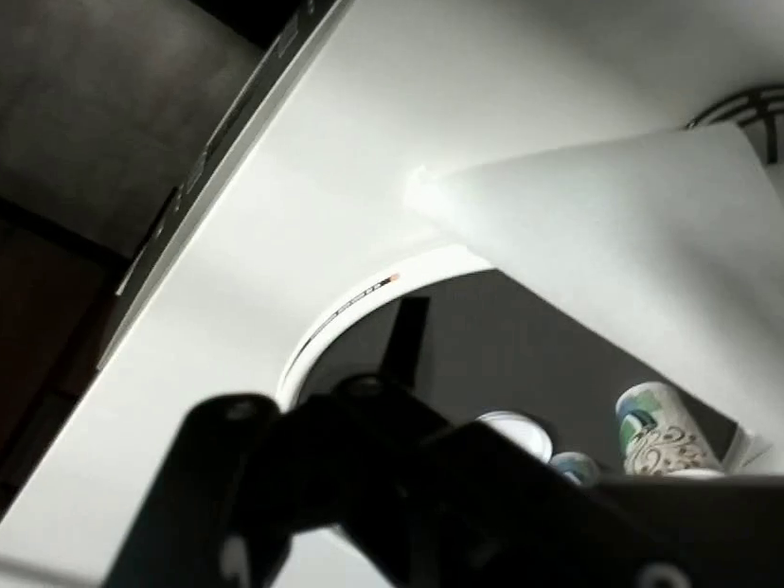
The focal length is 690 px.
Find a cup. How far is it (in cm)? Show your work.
Position in the image: (665, 447)
Endpoints: (620, 436), (698, 426)
Span in pixels = sqrt((698 - 620)^2 + (436 - 426)^2) = 79 px
Physical span: about 6.5 cm
Distance from the camera = focal length * physical span / span in pixels = 690 * 6.5 / 79 = 56.8 cm
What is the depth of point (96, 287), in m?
1.422
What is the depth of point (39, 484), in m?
0.673
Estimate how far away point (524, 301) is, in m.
0.563
